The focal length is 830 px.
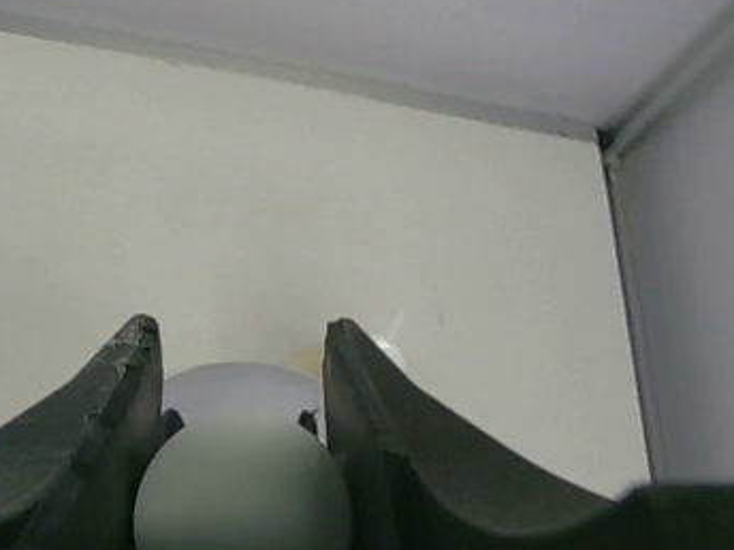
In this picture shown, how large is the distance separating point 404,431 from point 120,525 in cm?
3.8

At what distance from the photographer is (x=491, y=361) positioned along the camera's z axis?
67.0 cm

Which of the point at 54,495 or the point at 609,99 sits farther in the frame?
the point at 609,99

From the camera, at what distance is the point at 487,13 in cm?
69.1

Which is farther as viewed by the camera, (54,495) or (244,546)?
(244,546)

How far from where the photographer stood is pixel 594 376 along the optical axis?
27.35 inches

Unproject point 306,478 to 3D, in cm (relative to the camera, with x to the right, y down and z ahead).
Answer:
(-0.8, 2.7, 11.0)

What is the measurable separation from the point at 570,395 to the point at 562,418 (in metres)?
0.022

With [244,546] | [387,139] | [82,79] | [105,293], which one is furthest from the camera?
[387,139]

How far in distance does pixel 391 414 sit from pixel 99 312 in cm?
52.1

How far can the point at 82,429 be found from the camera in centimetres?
9.0

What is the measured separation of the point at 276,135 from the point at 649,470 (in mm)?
395

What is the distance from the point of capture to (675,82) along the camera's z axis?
0.755 metres

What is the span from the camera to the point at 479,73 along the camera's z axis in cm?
75.6

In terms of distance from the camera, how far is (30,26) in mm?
668

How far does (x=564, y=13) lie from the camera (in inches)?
27.39

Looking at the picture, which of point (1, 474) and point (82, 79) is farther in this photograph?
point (82, 79)

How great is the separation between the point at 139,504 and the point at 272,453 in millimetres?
18

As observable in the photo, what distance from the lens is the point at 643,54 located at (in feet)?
2.437

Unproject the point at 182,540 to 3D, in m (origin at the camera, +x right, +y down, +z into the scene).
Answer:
(-0.024, 0.034, 0.105)

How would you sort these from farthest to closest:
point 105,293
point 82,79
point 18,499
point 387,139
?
point 387,139 > point 82,79 > point 105,293 > point 18,499

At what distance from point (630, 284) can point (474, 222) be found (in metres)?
0.146

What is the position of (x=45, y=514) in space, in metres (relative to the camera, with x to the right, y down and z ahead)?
(-0.026, 0.020, 0.066)
